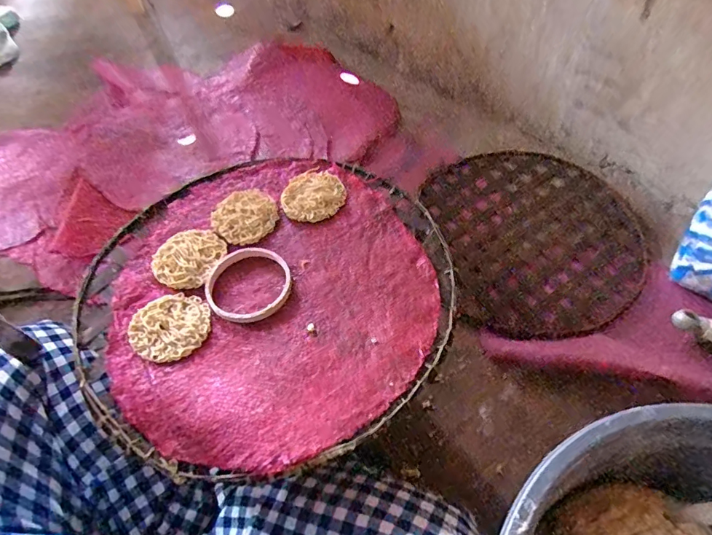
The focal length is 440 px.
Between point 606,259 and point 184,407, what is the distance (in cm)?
65.2

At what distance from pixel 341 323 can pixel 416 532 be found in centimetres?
19.2

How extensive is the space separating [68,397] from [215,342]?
0.167 m

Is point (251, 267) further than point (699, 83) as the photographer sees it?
No

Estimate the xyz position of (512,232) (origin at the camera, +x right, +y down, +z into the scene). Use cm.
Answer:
(27.2, -6.1, 76.6)

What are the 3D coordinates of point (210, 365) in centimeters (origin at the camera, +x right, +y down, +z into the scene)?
(-13.9, 9.3, 42.2)

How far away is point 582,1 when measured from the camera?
2.222 ft

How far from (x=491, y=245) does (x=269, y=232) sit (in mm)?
401

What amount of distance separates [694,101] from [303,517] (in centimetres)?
76.6

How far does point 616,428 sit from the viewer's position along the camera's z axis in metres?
0.402

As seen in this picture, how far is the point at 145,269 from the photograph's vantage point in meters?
0.484

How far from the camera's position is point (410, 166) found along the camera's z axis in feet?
2.954

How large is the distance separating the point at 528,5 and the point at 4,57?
1.214m

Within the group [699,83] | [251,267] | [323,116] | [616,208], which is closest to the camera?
[251,267]

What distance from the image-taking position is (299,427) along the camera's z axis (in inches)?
14.98

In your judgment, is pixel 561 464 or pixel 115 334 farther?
pixel 115 334

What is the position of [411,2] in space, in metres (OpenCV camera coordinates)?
(0.125, -0.595, 0.995)

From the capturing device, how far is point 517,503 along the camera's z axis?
0.373 m

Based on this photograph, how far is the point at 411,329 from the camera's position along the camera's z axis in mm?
431

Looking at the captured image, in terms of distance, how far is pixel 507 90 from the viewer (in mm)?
865

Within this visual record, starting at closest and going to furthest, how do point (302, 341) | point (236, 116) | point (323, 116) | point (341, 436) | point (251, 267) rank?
1. point (341, 436)
2. point (302, 341)
3. point (251, 267)
4. point (236, 116)
5. point (323, 116)

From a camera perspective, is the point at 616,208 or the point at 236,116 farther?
the point at 236,116

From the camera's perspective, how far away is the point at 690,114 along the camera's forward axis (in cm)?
66.8
